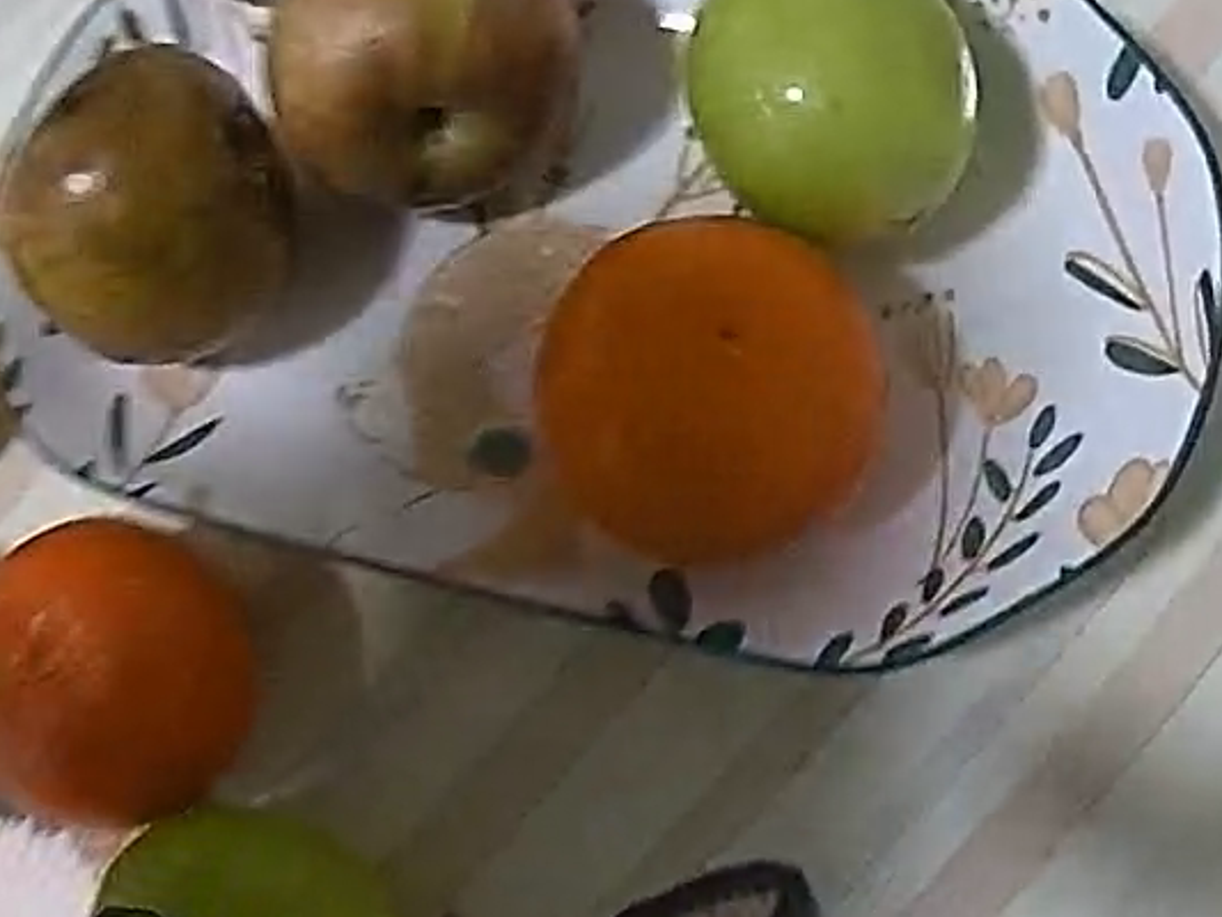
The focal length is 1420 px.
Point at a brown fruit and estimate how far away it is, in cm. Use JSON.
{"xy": [150, 205], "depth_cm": 25.3}
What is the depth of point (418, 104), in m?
0.258
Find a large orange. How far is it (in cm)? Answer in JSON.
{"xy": [99, 661], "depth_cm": 25.2}
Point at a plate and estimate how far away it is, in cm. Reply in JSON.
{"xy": [1053, 319], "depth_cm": 27.7}
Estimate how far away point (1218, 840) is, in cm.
25.8
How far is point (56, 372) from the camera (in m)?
0.297
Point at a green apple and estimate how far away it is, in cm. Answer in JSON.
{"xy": [837, 92], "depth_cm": 24.5}
